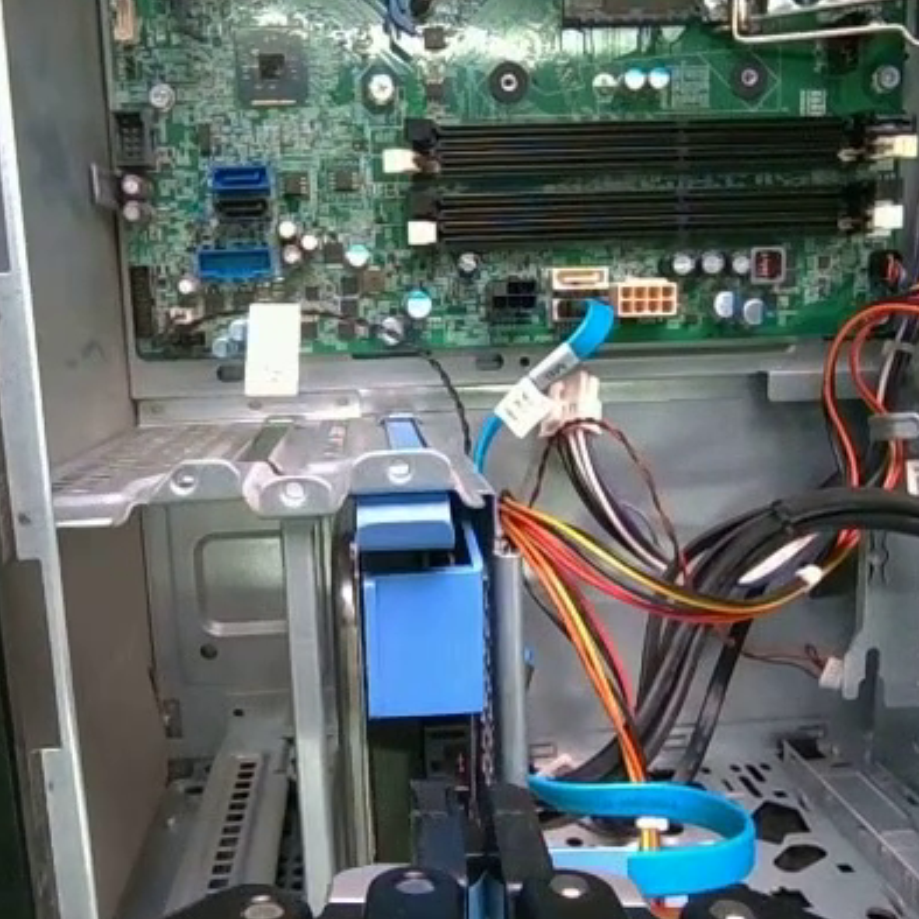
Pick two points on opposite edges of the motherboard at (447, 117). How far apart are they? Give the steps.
True size: about 24.4 cm
Edge pixels: (112, 127), (900, 105)
Apparent size = sqrt((900 - 112)^2 + (127 - 105)^2) = 788 px
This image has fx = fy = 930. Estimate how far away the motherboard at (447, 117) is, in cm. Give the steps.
Depth = focal length * true size / apparent size = 930 * 24.4 / 788 = 28.8 cm
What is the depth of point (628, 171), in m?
0.283
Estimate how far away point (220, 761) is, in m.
0.311
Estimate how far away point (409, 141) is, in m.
0.273
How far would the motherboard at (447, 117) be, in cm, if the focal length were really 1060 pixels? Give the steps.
Depth = focal length * true size / apparent size = 1060 * 24.4 / 788 = 32.8 cm
